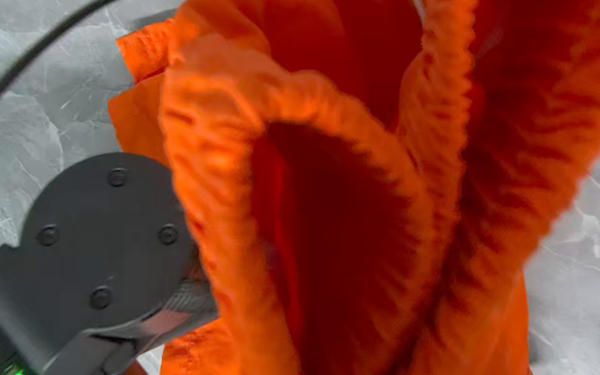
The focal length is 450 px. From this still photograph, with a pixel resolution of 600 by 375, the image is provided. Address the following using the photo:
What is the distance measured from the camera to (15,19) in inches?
16.71

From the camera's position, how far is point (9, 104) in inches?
17.12

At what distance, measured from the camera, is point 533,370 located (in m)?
0.309

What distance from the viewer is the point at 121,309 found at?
0.151 m

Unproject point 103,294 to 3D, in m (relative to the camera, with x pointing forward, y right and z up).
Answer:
(0.153, -0.062, -0.031)

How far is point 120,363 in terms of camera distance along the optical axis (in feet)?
0.625

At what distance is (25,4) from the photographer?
42.0 centimetres

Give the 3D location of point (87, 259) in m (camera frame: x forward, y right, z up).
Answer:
(0.154, -0.068, -0.021)

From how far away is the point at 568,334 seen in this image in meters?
0.300

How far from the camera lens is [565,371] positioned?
30.2 centimetres

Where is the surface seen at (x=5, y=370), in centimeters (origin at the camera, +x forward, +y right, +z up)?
(20.2, -12.1, -7.0)

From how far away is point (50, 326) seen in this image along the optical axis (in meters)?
0.147

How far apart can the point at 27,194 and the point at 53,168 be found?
38 millimetres

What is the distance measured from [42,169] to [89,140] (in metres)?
0.058
